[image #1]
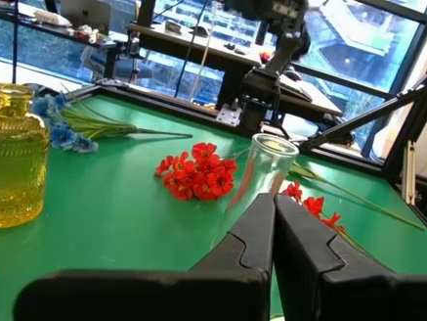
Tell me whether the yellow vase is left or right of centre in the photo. left
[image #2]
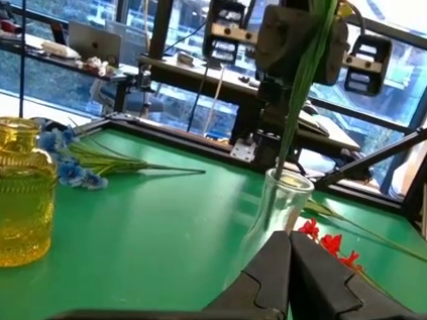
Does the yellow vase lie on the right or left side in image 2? left
